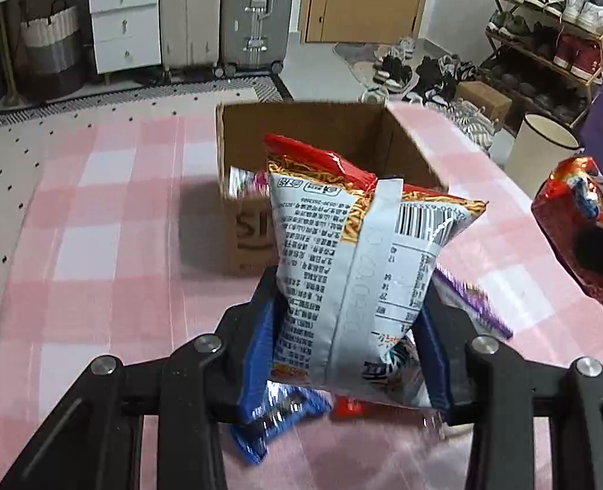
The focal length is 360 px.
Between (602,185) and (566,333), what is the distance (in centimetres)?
28.4

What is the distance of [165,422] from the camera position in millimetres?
64

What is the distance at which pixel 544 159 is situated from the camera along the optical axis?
3.541 feet

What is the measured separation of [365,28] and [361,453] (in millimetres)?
2795

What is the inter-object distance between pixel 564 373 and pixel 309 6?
2.615 m

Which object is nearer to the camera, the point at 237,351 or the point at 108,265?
the point at 237,351

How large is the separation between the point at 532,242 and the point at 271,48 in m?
1.729

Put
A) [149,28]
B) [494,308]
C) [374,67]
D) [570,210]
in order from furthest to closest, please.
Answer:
[374,67], [149,28], [494,308], [570,210]

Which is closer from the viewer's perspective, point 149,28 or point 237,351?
point 237,351

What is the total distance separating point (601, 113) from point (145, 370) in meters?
1.737

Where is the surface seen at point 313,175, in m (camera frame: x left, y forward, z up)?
(-0.004, 0.134, 0.026)

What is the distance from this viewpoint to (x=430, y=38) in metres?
2.488

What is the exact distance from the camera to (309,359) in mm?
109

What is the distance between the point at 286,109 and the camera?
413 mm

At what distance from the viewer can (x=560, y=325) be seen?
1.068 feet

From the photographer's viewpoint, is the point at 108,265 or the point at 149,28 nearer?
the point at 108,265

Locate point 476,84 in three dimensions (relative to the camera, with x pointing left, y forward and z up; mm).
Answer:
(-915, 1594, 829)

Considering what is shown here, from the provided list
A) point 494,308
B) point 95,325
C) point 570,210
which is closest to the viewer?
point 570,210

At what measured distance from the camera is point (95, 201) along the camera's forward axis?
1.340 ft

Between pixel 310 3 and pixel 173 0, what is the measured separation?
111.5 centimetres

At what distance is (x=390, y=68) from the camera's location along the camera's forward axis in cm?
186.1

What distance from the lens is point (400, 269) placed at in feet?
0.351

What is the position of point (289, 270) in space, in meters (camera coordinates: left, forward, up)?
(0.004, 0.114, -0.008)
